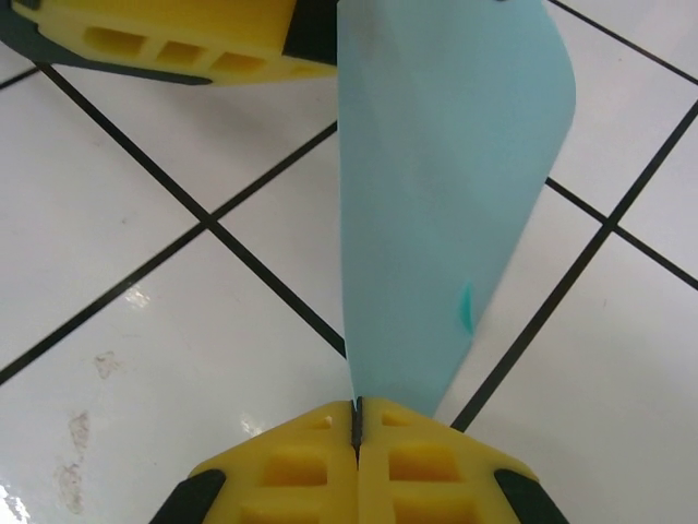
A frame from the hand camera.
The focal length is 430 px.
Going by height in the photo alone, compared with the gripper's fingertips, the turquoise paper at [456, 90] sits higher.
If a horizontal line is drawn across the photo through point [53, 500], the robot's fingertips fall above it.
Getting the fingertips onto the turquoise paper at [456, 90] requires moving 4.0cm to the right, 5.9cm up and 11.4cm forward.
